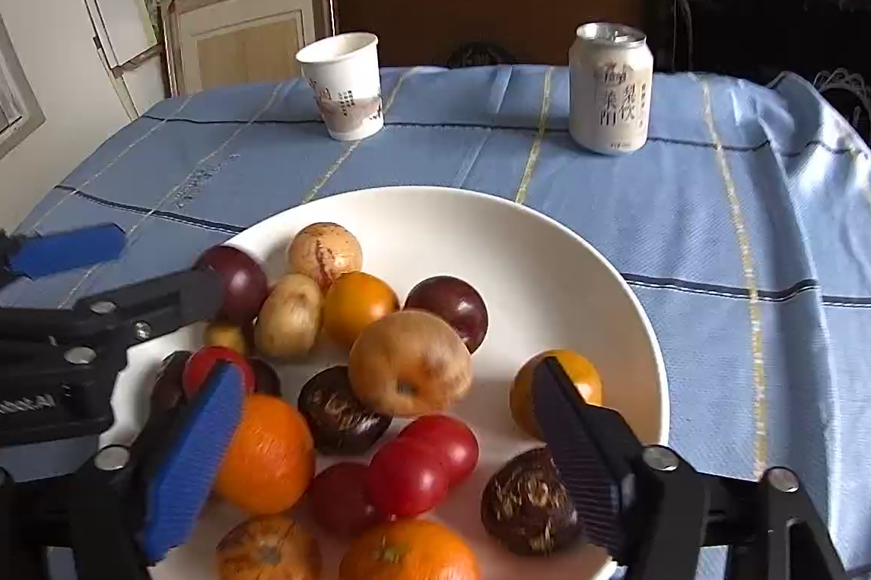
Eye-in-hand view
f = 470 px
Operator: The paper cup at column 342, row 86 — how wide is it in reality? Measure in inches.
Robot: 2.4 in
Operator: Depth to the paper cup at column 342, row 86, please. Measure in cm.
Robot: 38.2 cm
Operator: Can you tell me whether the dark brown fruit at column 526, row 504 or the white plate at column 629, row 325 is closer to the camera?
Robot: The dark brown fruit
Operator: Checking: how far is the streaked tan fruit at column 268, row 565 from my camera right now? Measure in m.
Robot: 0.129 m
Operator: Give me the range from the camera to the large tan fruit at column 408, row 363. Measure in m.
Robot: 0.168 m
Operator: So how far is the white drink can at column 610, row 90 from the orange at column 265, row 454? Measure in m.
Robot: 0.308 m
